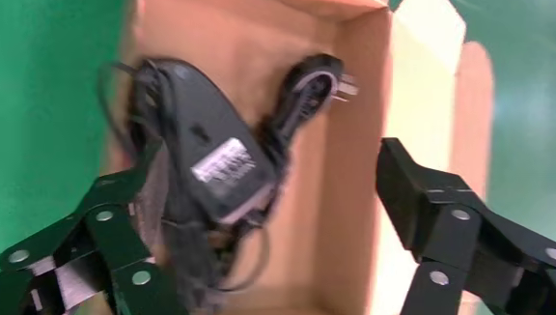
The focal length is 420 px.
<question>From the camera, how far is the black mouse near column 208, row 157?
A. 46 centimeters
B. 25 centimeters</question>
<answer>B. 25 centimeters</answer>
<question>What is the distance between the black mouse near column 208, row 157 and point column 10, row 76, measured point to point?
A. 6 centimeters
B. 12 centimeters
C. 3 centimeters
D. 1 centimeter</question>
<answer>B. 12 centimeters</answer>
<question>how far apart point column 300, row 31 and point column 89, row 211
A. 43 centimeters
B. 26 centimeters</question>
<answer>B. 26 centimeters</answer>
<question>How far does the camera sit from point column 10, row 76?
A. 44 centimeters
B. 22 centimeters</question>
<answer>B. 22 centimeters</answer>
